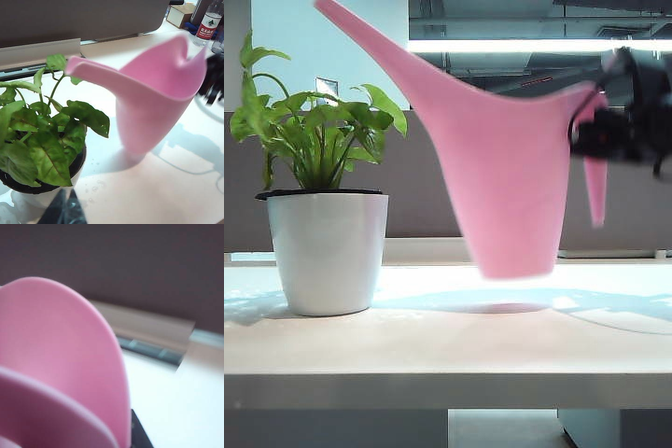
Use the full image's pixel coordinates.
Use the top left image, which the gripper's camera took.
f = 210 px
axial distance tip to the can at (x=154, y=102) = 224 mm
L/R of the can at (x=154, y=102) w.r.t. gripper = right
